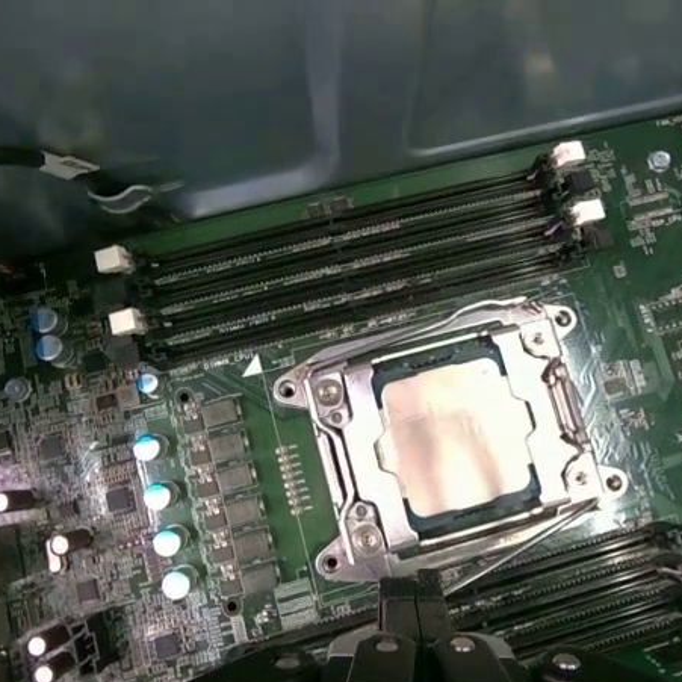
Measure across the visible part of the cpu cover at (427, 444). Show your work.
Real size ≈ 8.2 cm
Edge pixels: (326, 475), (575, 401)
Size in pixels = sqrt((575 - 326)^2 + (475 - 401)^2) = 260 px
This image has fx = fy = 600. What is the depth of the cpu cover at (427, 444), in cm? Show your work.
Distance = focal length * real size / size in pixels = 600 * 8.2 / 260 = 18.9 cm
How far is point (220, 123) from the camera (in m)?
0.159
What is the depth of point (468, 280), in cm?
19.8
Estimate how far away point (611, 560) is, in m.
0.187
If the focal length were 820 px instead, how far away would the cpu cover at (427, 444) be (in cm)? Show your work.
Distance = focal length * real size / size in pixels = 820 * 8.2 / 260 = 25.9 cm
